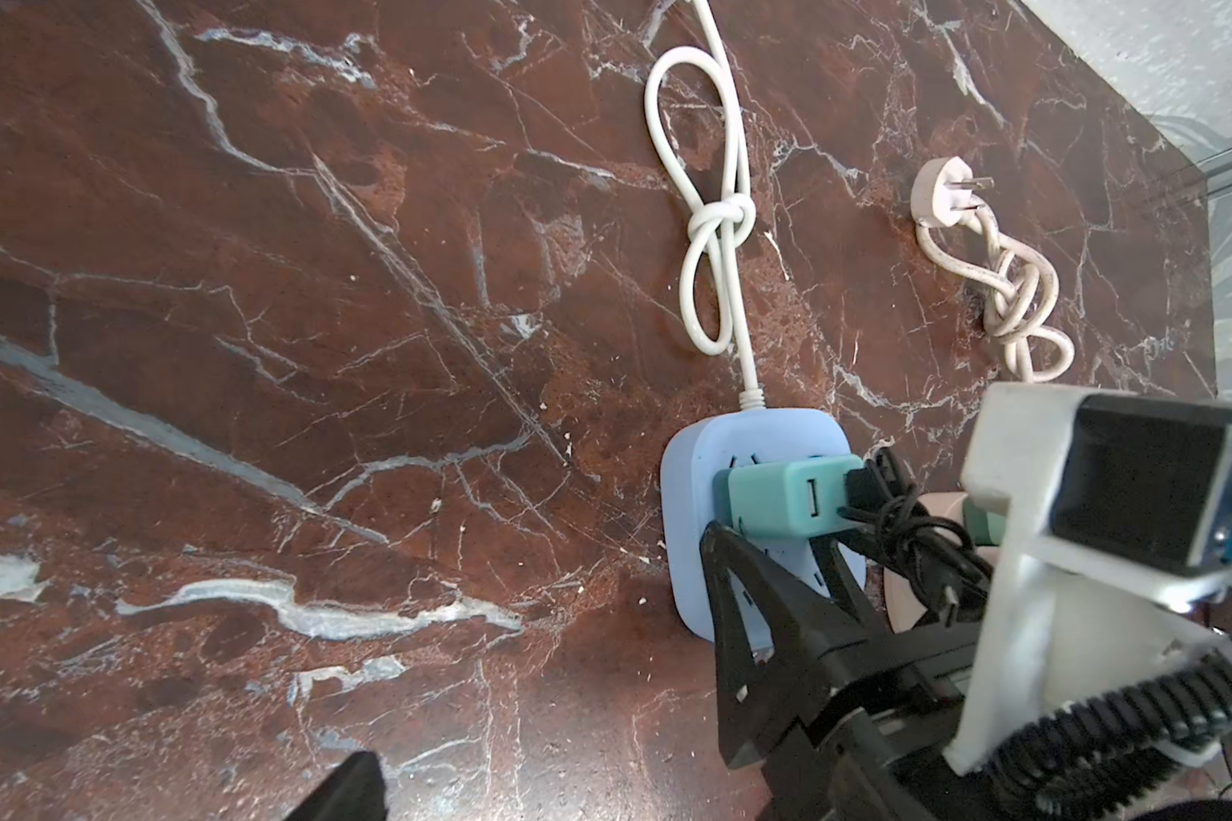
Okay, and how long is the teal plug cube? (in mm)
roughly 43 mm

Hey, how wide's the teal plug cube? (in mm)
roughly 25 mm

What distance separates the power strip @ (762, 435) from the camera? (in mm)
roughly 241 mm

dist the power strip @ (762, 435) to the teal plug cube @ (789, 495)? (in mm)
roughly 59 mm

